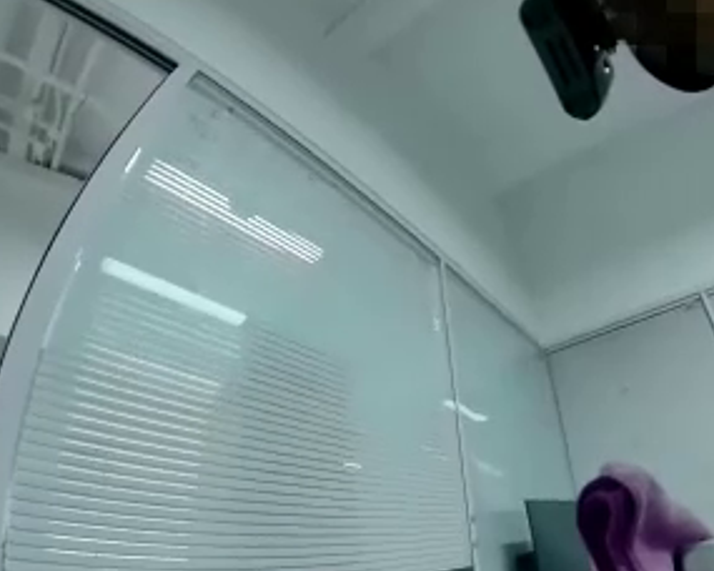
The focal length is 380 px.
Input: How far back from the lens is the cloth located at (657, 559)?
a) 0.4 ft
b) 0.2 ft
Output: a
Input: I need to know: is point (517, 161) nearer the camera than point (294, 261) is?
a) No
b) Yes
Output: a
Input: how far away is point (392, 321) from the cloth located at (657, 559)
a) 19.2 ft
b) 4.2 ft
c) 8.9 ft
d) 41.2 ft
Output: b
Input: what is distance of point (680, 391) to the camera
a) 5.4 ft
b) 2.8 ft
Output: a
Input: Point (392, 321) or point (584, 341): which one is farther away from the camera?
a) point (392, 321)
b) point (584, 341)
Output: b
